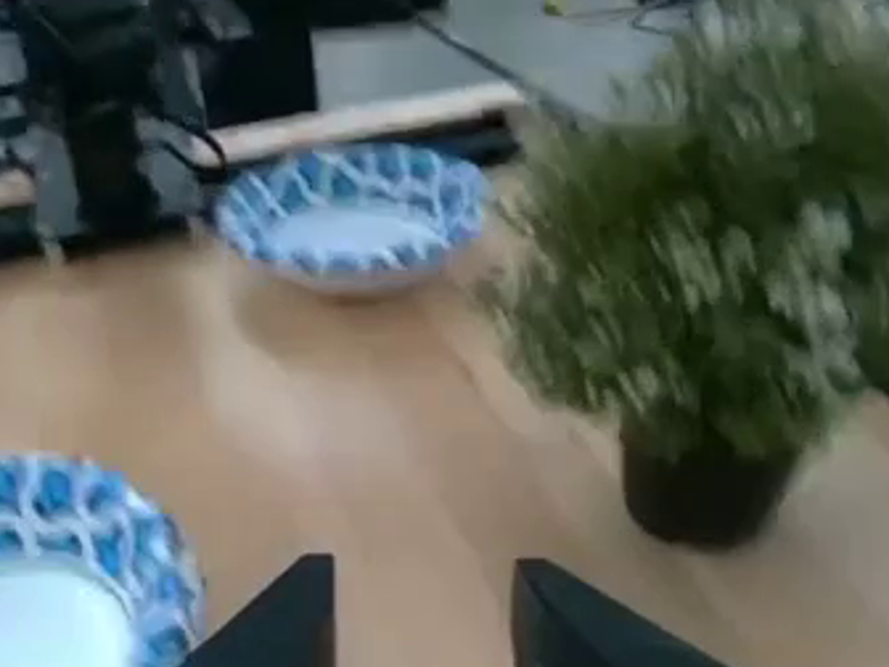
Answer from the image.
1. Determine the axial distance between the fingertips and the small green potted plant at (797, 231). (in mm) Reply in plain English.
The remaining forward travel before the fingers are even with the small green potted plant at (797, 231) is 149 mm.
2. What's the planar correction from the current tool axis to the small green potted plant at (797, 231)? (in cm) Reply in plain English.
The alignment correction needed for the small green potted plant at (797, 231) in the gripper's frame is 11.2 cm to the right and 3.2 cm up.
